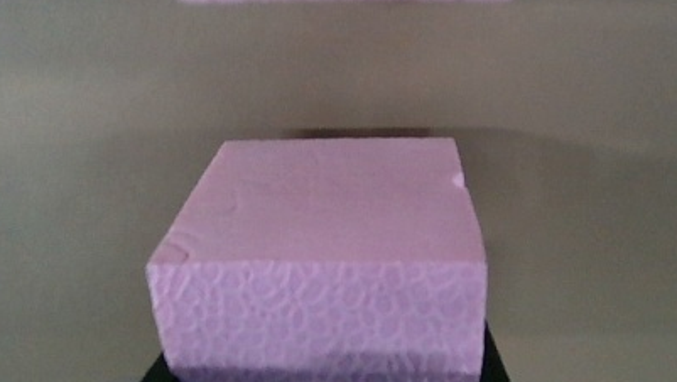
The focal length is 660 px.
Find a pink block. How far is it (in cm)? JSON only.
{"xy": [318, 267], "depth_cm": 11.2}
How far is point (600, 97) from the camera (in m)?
0.18
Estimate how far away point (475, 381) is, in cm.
12.5
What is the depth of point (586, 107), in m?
0.18
